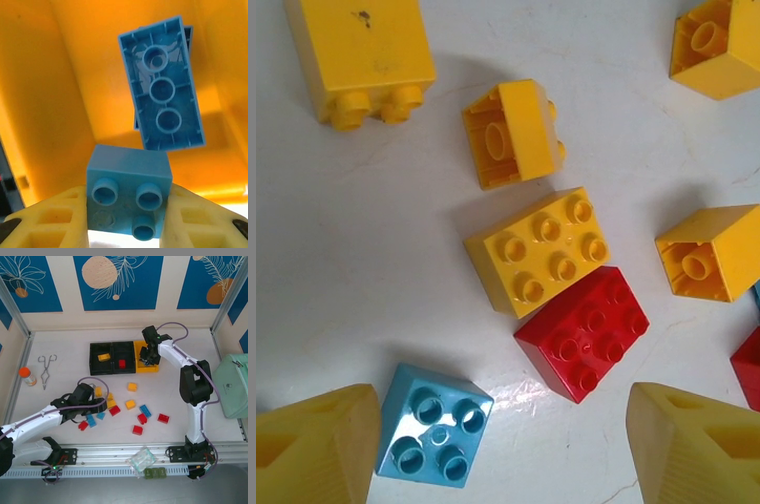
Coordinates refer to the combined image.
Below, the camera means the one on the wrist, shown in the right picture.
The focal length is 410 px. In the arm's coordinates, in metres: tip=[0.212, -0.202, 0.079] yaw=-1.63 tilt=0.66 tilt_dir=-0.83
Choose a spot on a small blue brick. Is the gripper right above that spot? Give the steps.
Small blue brick: at (434, 425)
Going straight down, the gripper lands at: (417, 349)
Error right in the image ≈ 0.000 m
Error up in the image ≈ -0.021 m
Image right, in the arm's axes = (cos(yaw), sin(yaw)) = (cos(-1.63), sin(-1.63)) = (-0.059, -0.998)
Image up, in the arm's axes = (-sin(yaw), cos(yaw)) = (0.998, -0.059)
Move = error right * image right + error up * image up = 0.000 * (-0.059, -0.998) + (-0.021) * (0.998, -0.059) = (-0.021, 0.001) m
Goal = tip + move = (0.212, -0.202) + (-0.021, 0.001) = (0.191, -0.201) m
Length of the move = sqrt((-0.021)^2 + 0.001^2) = 0.021 m
Lined up (within 0.02 m)? 0.021 >= 0.02, so no
